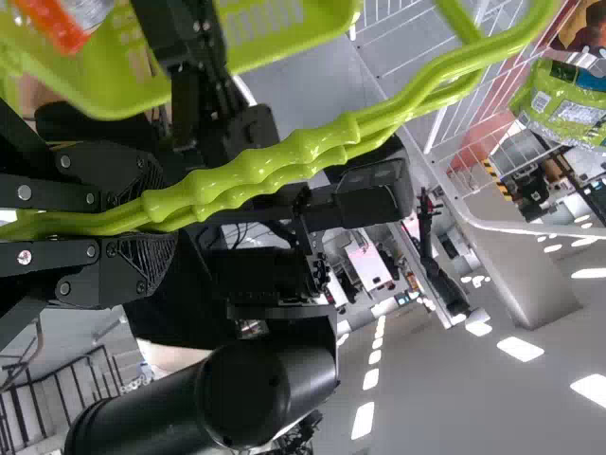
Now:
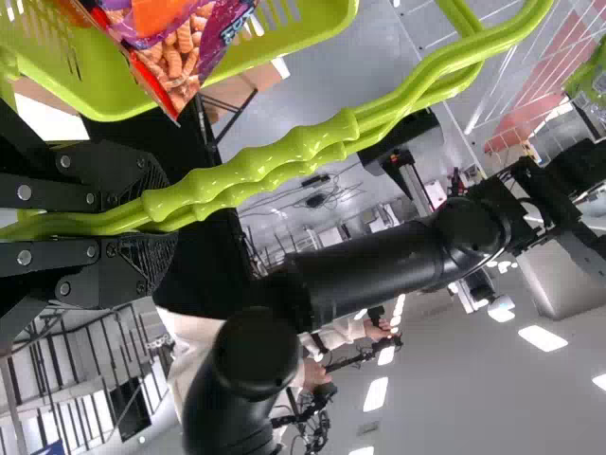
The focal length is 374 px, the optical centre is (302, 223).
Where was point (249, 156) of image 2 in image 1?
moved
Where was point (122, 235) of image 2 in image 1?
on the gripper
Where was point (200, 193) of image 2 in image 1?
moved
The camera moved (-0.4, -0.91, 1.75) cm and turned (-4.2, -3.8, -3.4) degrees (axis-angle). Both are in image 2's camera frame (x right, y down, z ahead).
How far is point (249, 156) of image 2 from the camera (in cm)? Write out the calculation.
In image 1: it moved, so can't triangulate
Depth by eye ≈ 17.2 cm
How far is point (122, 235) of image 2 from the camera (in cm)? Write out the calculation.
In image 1: it moves with the camera, so can't triangulate
Depth by eye ≈ 16.5 cm
